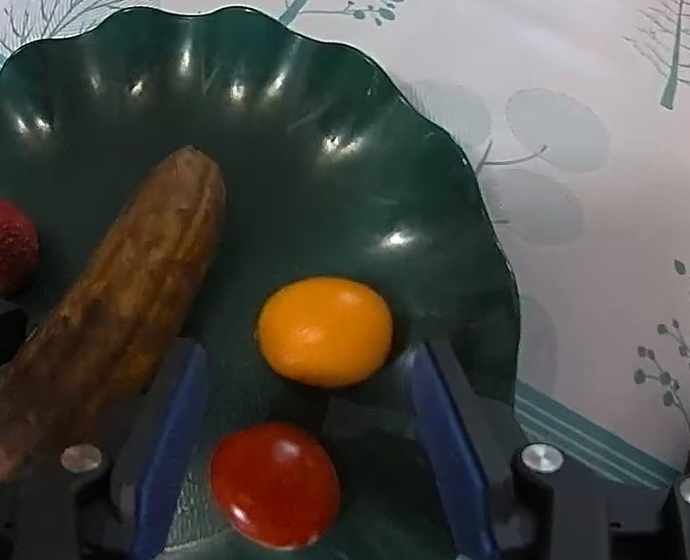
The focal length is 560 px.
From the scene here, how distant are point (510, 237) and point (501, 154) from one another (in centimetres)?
3.2

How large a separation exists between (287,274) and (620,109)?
0.484ft

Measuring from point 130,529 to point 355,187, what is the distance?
0.130m

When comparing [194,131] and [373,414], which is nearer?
[373,414]

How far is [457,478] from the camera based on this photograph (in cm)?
8.7

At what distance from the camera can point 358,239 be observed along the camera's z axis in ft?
0.572

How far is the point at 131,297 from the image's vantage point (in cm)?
14.0

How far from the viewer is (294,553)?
0.149 metres

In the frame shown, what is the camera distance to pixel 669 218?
7.22 inches

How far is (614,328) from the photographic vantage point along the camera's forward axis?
0.173 metres

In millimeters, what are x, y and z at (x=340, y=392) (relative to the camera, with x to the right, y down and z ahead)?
(-1, 34, 164)

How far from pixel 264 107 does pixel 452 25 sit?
0.090 metres

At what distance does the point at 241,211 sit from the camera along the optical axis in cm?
18.0

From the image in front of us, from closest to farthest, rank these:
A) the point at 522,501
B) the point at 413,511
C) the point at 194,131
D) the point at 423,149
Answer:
the point at 522,501
the point at 413,511
the point at 423,149
the point at 194,131

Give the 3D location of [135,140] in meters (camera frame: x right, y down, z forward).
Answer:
(-0.077, -0.050, 0.187)

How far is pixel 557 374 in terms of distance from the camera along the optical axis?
17.0 cm

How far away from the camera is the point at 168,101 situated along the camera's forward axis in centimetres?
18.7

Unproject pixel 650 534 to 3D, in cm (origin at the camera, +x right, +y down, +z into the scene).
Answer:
(4.7, 4.0, 6.8)

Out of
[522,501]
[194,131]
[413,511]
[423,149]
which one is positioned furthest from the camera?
[194,131]

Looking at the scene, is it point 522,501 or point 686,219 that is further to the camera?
point 686,219

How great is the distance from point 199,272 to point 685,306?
16.8 centimetres

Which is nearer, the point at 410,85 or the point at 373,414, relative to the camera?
the point at 373,414

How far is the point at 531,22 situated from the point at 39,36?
0.752 feet
